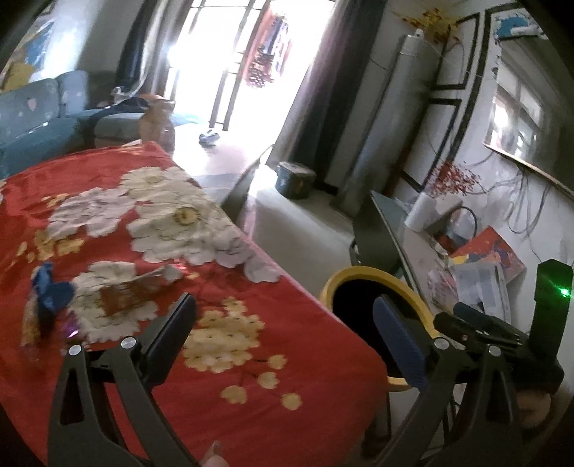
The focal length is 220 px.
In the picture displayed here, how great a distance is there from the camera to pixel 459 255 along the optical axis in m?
0.747

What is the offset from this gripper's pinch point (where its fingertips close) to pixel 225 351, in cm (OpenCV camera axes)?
(-5.4, 6.9, 4.2)

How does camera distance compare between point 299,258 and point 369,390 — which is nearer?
point 369,390

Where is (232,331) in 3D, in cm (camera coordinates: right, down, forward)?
(-5.1, 9.1, 19.1)

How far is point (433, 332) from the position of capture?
1.123 feet

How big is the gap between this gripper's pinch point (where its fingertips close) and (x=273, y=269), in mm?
145

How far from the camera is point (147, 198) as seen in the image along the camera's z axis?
0.306 meters

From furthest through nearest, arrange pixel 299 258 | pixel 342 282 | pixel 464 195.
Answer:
pixel 299 258, pixel 464 195, pixel 342 282

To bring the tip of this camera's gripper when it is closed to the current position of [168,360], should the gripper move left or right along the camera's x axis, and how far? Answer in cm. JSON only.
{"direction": "left", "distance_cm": 4.7}

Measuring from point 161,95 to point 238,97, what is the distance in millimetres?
972

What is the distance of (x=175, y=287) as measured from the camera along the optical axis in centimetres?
20.6

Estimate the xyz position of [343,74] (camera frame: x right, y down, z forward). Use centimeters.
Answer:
(50.3, -140.0, 148.8)

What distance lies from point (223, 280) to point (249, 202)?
1.418m

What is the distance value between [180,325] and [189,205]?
0.268 meters

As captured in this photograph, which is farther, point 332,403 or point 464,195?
point 464,195

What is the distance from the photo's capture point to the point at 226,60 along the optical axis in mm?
1710

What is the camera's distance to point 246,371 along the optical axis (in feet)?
0.534

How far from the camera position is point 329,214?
72.39 inches

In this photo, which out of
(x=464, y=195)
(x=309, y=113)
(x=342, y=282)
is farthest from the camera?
(x=309, y=113)

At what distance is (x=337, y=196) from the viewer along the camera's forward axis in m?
1.947

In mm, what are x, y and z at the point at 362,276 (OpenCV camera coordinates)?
(163, 86, 441)

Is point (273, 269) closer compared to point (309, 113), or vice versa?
point (273, 269)

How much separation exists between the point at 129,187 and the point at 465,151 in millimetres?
1532

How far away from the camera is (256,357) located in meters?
0.178

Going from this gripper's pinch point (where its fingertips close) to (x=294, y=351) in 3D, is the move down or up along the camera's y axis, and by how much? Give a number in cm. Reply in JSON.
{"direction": "down", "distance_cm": 7.6}

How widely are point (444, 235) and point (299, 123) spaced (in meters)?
1.494

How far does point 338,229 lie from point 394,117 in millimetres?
1022
